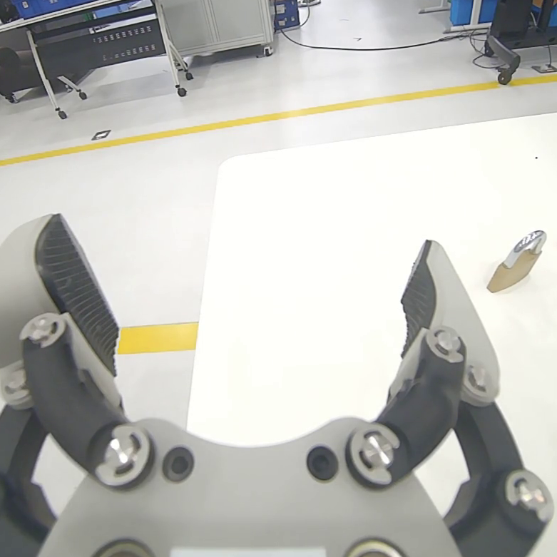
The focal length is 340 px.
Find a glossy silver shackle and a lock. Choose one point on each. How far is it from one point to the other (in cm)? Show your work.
Glossy silver shackle: pixel (533, 241), depth: about 27.6 cm
Lock: pixel (509, 277), depth: about 29.7 cm
Offset in the image plane: about 3.3 cm
Depth offset = 29.7 - 27.6 = 2.1 cm
Total distance = sqrt(offset in the image plane^2 + depth offset^2) = sqrt(3.3^2 + 2.1^2) = 3.9 cm
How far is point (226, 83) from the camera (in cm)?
268.3
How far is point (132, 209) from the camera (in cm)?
173.0
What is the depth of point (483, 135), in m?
0.46
